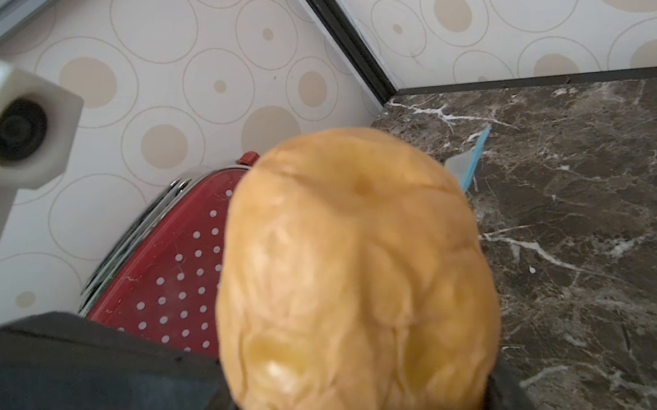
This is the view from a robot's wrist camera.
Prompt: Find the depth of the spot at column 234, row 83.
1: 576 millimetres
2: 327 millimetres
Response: 1

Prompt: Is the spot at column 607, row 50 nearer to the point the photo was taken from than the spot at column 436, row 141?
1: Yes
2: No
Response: 1

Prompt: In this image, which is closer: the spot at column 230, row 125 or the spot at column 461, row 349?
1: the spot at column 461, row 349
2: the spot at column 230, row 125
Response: 1

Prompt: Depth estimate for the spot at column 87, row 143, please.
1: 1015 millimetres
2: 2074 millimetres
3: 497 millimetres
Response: 3

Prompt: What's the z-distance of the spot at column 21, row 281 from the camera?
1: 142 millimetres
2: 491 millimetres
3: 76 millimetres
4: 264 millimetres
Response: 2

